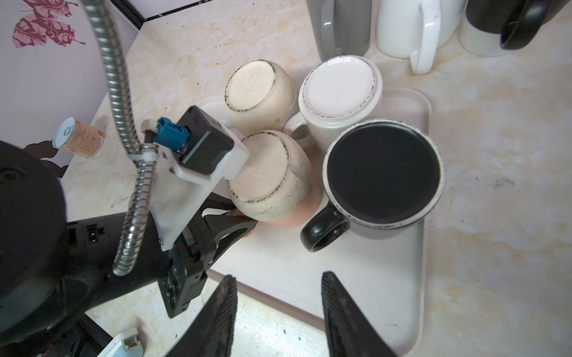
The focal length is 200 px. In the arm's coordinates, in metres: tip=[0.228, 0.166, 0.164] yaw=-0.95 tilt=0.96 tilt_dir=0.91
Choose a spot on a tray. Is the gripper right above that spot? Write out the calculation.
Tray: pixel (378, 268)
Spot straight below the gripper: (328, 274)
Error right in the image ≈ 0.052 m
Error up in the image ≈ 0.005 m
Image right, in the arm's axes = (cos(yaw), sin(yaw)) = (cos(-0.95), sin(-0.95)) = (0.582, -0.813)
Image up, in the arm's axes = (-sin(yaw), cos(yaw)) = (0.813, 0.582)
Move = error right × image right + error up × image up = 0.052 × (0.582, -0.813) + 0.005 × (0.813, 0.582) = (0.034, -0.039) m
Target = tip + move = (0.228, 0.166) + (0.034, -0.039) = (0.262, 0.127) m
Length of the move = √(0.034² + (-0.039)²) = 0.052 m
Lined up (within 0.02 m)? 0.052 ≥ 0.02, so no
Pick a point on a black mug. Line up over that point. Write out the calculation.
Black mug: pixel (384, 167)
Spot straight below the gripper: (328, 274)
Error right in the image ≈ 0.064 m
Error up in the image ≈ 0.066 m
Image right, in the arm's axes = (cos(yaw), sin(yaw)) = (cos(-0.95), sin(-0.95)) = (0.582, -0.813)
Image up, in the arm's axes = (-sin(yaw), cos(yaw)) = (0.813, 0.582)
Move = error right × image right + error up × image up = 0.064 × (0.582, -0.813) + 0.066 × (0.813, 0.582) = (0.091, -0.014) m
Target = tip + move = (0.228, 0.166) + (0.091, -0.014) = (0.319, 0.152) m
Length of the move = √(0.091² + (-0.014)²) = 0.092 m
Lined up already (within 0.02 m)? 0.092 ≥ 0.02, so no
